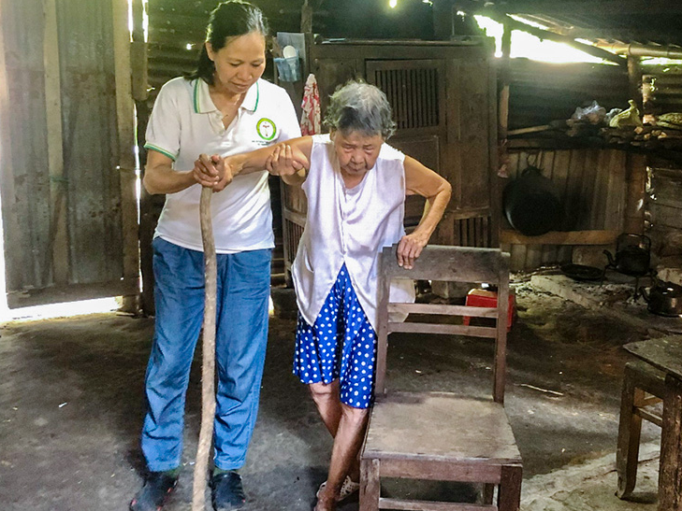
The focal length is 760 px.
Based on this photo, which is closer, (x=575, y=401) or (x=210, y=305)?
(x=210, y=305)

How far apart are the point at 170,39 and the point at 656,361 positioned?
512cm

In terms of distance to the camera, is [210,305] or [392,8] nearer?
[210,305]

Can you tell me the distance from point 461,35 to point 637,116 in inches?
68.4

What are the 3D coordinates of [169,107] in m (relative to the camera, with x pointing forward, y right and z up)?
(3.11, -0.69, 0.59)

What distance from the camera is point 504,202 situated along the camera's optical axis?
7866 mm

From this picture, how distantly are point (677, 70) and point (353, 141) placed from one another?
478cm

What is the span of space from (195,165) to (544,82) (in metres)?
5.55

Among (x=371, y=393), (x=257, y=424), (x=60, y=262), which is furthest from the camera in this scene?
(x=60, y=262)

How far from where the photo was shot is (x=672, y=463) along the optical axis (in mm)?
2425

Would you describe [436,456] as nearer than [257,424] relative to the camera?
Yes

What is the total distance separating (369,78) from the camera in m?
6.09

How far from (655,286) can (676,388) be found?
178 inches

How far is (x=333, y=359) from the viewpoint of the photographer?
10.5 ft

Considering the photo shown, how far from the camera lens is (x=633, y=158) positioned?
7.87 metres

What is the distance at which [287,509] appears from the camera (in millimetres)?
3486

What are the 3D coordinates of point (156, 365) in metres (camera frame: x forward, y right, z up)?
(3.34, -0.80, -0.48)

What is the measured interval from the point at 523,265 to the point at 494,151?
6.35 feet

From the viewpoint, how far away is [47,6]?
602 centimetres

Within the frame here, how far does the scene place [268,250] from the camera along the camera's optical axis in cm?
339

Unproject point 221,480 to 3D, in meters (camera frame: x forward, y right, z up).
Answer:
(3.52, -0.55, -1.04)

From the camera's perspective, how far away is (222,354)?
339cm

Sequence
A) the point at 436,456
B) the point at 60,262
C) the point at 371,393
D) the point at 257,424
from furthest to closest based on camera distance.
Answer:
1. the point at 60,262
2. the point at 257,424
3. the point at 371,393
4. the point at 436,456
